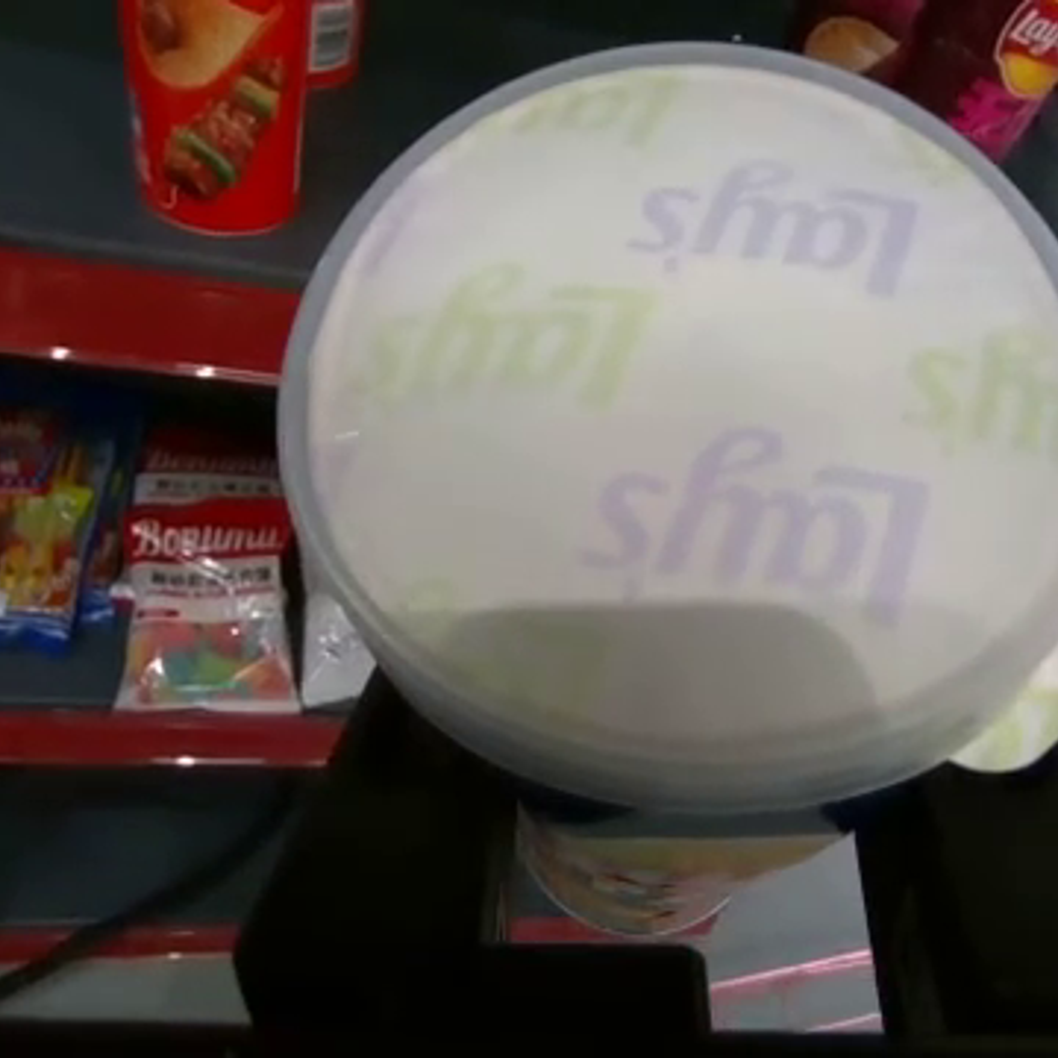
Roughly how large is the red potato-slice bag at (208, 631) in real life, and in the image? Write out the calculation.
Actual size ~ 16.5 cm
Endpoints: (208, 501), (208, 709)
Size in the image = 709 - 501 = 208 px
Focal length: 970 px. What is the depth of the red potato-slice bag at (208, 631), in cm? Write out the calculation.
Distance from the camera = focal length * actual size / size in the image = 970 * 16.5 / 208 = 76.9 cm
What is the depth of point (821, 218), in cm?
8.1
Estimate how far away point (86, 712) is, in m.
0.70
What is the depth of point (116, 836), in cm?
100.8
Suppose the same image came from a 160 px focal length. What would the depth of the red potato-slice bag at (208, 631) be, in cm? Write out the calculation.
Distance from the camera = focal length * actual size / size in the image = 160 * 16.5 / 208 = 12.7 cm
